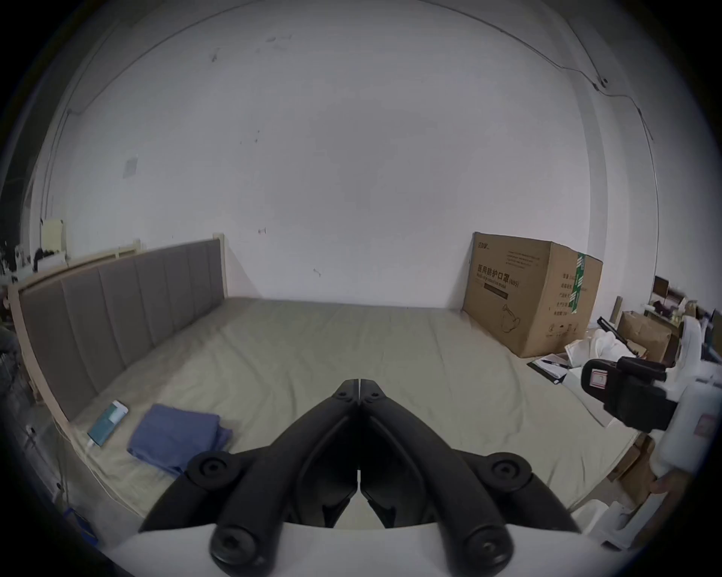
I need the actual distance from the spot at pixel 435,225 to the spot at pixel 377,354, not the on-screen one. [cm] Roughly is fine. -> 82
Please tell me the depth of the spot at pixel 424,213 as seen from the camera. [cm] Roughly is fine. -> 113
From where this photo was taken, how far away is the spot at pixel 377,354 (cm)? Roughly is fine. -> 72
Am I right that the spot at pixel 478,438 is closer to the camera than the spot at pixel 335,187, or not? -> Yes
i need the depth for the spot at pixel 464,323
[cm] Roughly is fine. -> 105
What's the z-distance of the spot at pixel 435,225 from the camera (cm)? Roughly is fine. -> 115
